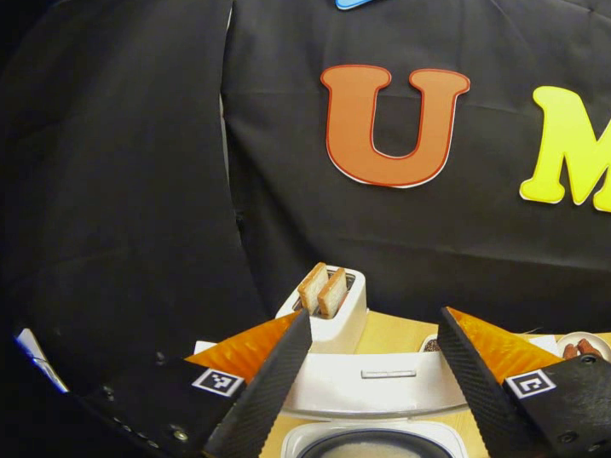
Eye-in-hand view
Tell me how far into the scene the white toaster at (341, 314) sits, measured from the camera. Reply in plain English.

Its depth is about 436 millimetres.

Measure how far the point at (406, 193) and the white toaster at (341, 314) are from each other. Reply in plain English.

Just about 337 millimetres.

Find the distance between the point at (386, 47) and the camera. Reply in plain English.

I'd estimate 441 millimetres.

